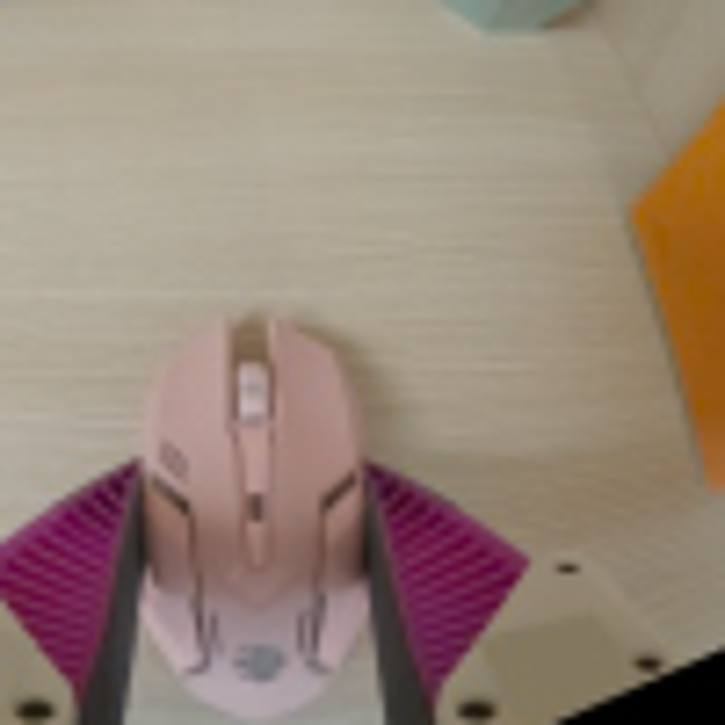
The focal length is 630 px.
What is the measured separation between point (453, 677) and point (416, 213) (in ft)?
0.666

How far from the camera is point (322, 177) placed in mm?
254

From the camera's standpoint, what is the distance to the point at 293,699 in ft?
0.493

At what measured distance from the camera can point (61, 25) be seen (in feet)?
0.875

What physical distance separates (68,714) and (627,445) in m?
0.214

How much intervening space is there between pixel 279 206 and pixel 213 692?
0.180 meters

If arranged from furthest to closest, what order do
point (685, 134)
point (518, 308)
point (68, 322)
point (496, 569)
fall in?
point (685, 134), point (518, 308), point (68, 322), point (496, 569)

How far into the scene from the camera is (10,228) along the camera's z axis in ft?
0.721

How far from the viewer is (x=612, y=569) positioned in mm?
212

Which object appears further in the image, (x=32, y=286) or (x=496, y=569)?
(x=32, y=286)

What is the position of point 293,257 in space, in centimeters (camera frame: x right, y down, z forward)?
(-2.6, -4.0, 23.8)

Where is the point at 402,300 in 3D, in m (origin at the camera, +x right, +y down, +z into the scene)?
(0.015, -0.023, 0.239)

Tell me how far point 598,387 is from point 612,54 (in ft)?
0.701

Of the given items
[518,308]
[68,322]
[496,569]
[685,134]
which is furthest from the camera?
[685,134]

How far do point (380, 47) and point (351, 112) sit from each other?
5.2 centimetres

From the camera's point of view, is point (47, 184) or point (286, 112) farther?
point (286, 112)

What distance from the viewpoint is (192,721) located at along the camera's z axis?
170 millimetres

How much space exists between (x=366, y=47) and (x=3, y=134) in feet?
0.601

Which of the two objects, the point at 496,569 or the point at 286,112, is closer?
the point at 496,569

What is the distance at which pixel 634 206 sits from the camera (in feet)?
0.866

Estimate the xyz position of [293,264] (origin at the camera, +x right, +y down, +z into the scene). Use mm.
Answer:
(-26, -37, 236)

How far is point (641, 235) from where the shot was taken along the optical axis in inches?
10.27

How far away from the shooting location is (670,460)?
0.763 feet
